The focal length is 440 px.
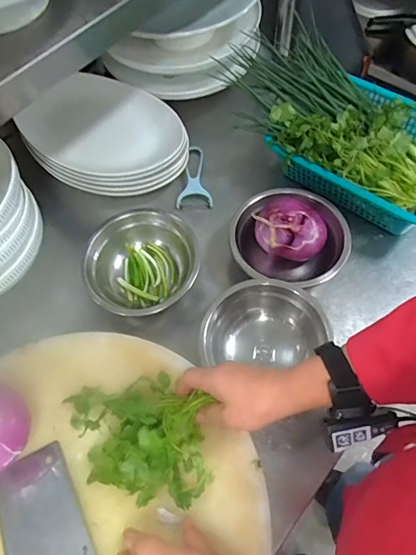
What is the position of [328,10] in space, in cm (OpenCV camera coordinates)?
(21.8, -48.5, 79.2)

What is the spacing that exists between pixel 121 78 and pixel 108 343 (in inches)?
20.25

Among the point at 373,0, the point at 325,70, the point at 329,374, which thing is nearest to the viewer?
the point at 329,374

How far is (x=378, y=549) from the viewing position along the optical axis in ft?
1.13

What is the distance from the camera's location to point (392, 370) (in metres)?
0.38

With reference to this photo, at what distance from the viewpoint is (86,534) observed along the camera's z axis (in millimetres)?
448

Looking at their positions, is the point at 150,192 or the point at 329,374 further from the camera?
the point at 150,192

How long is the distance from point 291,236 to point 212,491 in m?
0.35

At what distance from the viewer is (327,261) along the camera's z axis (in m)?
0.70

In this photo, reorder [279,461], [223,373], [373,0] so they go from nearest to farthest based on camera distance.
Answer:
[223,373] < [279,461] < [373,0]

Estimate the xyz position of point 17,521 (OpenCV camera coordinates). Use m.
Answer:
(-0.202, 0.258, 0.461)

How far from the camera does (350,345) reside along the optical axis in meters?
0.41

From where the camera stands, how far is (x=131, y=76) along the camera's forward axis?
31.09 inches

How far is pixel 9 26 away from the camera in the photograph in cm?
55.8

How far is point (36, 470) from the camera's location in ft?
1.58

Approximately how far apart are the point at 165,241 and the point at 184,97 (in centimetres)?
28.5

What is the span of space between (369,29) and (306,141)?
1.43m

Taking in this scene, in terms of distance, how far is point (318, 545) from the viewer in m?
1.23

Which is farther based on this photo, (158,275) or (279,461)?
(158,275)

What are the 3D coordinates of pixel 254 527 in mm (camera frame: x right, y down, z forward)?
(48, 255, 444)

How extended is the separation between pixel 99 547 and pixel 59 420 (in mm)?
141

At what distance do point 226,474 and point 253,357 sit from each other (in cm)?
18.7

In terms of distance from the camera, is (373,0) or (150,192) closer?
(150,192)
